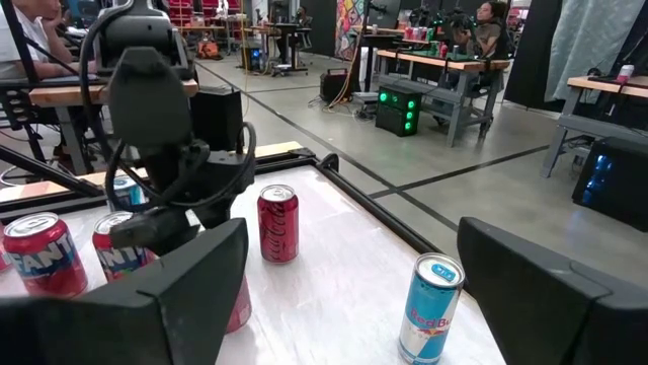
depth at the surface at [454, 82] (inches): 148.4
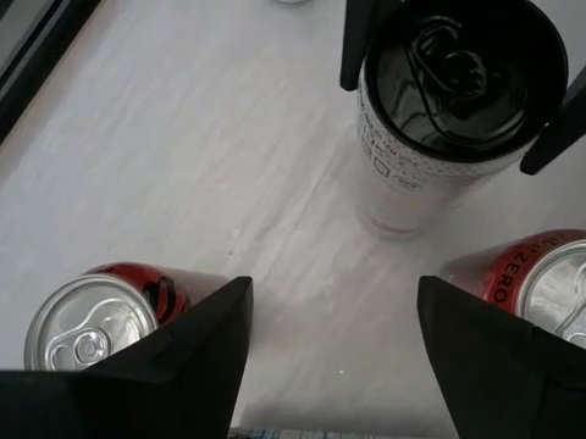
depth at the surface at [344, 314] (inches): 10.0
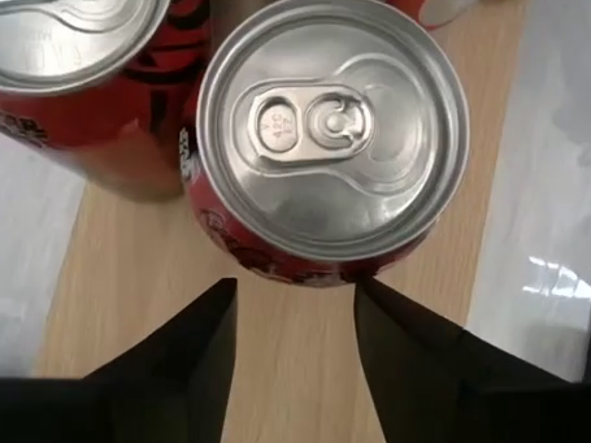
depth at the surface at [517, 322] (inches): 10.6
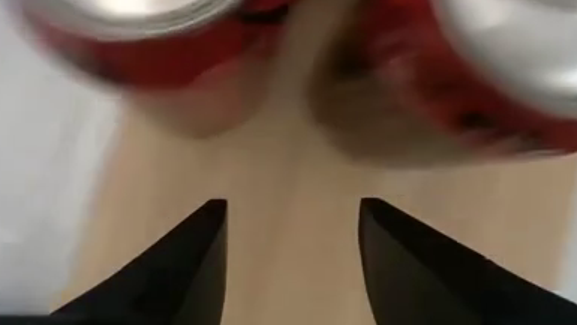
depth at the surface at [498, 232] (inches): 8.4
